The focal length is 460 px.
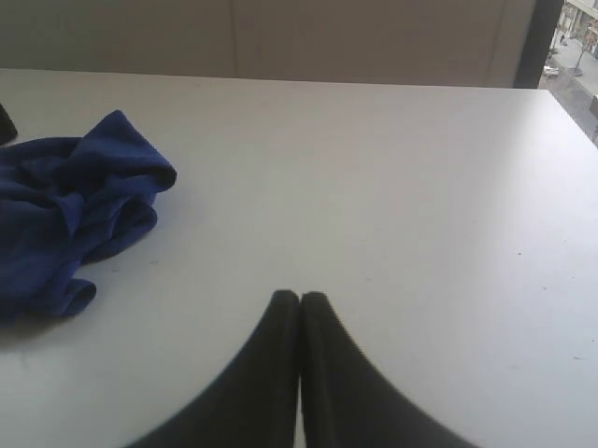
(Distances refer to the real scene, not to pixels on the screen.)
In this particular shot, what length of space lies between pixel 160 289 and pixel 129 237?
0.226 ft

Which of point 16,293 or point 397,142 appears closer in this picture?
point 16,293

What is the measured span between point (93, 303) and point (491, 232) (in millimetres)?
332

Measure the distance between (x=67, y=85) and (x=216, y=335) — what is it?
567mm

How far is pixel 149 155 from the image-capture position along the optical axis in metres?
0.397

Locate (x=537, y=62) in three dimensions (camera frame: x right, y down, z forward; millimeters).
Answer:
(517, -307, 1001)

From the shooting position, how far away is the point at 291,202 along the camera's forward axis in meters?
0.451

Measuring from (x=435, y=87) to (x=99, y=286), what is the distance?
54.0cm

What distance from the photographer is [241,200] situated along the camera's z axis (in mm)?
454

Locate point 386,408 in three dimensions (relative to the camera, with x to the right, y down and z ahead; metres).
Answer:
(0.013, 0.030, 0.069)

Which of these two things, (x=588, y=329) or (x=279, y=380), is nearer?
(x=279, y=380)

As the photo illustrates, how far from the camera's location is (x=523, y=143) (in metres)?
0.540

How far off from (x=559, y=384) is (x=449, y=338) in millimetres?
67

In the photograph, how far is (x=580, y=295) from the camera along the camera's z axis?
346 mm

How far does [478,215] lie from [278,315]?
0.370 metres

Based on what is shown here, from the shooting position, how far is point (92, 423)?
0.885 ft

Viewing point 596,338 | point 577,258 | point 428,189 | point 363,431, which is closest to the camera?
point 363,431

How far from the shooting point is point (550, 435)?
0.260 metres

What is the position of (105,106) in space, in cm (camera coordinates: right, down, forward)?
(-26.8, -13.6, 64.5)

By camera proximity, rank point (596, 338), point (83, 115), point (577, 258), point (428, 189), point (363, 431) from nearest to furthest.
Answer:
point (363, 431), point (596, 338), point (577, 258), point (428, 189), point (83, 115)

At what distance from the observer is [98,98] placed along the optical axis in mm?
672

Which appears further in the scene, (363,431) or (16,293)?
(16,293)

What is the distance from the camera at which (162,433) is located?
2.41 inches
